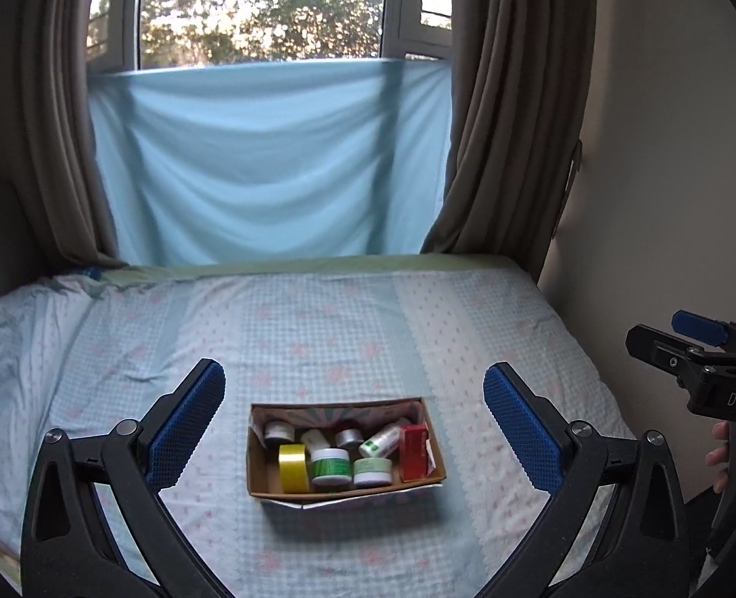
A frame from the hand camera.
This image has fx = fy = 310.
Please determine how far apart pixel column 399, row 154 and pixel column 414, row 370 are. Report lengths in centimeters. 73.0cm
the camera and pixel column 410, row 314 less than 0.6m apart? no
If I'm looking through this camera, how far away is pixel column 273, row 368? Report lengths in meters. 0.665m
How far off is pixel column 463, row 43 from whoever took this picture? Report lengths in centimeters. 61.8cm
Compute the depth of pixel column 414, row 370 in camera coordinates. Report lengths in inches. 27.5in
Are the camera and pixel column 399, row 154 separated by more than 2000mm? no
